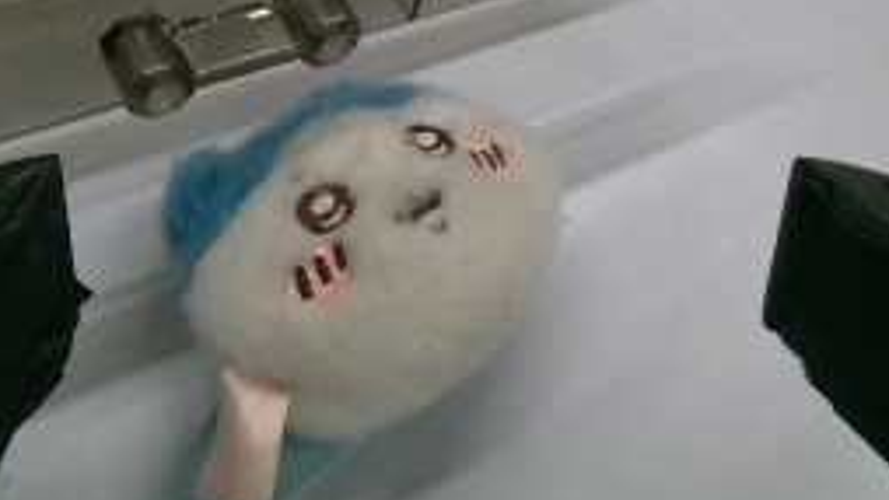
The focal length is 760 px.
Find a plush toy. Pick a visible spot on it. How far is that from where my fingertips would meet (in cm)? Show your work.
Where the fingertips would meet: at (436, 232), depth ≈ 11.4 cm
Plush toy: at (372, 263), depth ≈ 10.5 cm
Forward = object depth - fingertip depth = 10.5 - 11.4 = -0.9 cm
Right of the fingertips ≈ -0.9 cm
Down from the fingertips ≈ 0.4 cm
Distance = sqrt(forward^2 + right^2 + down^2) = sqrt((-0.9)^2 + (-0.9)^2 + 0.4^2) = 1.3 cm
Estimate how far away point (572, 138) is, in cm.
16.4
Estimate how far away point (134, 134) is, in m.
0.149
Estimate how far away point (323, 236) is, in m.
0.107
